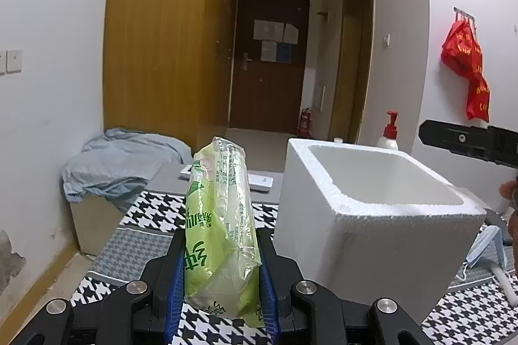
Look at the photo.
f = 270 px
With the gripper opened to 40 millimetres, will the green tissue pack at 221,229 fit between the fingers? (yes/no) Yes
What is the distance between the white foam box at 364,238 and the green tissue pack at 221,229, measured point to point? 117 millimetres
